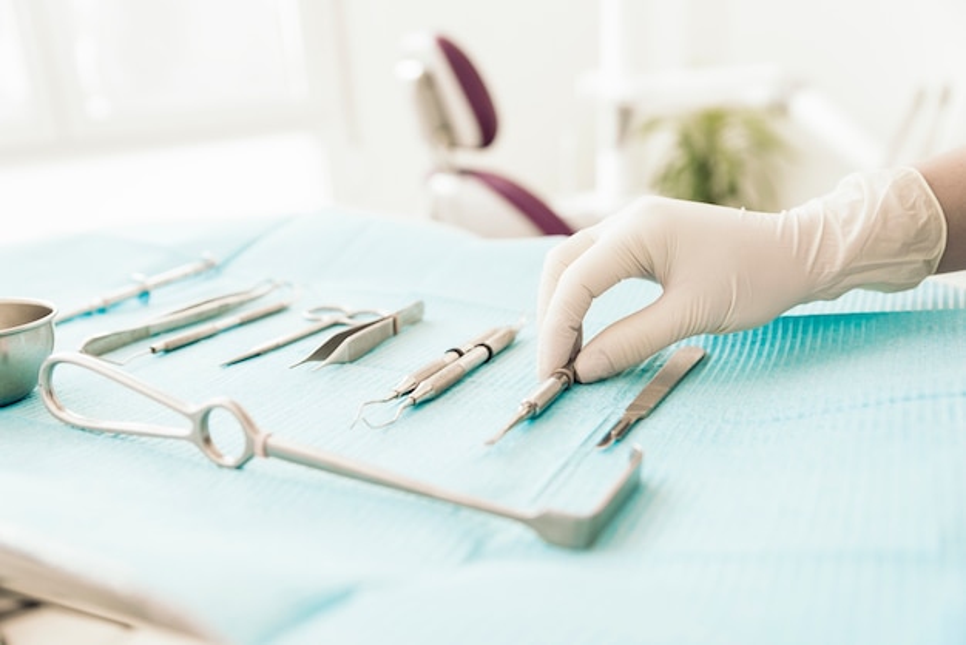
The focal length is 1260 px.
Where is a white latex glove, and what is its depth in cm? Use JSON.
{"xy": [735, 264], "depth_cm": 61.6}
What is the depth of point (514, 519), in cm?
48.3
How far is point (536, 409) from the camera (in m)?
0.55
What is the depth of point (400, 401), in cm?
57.5
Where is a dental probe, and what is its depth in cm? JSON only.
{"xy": [139, 289], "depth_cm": 72.2}
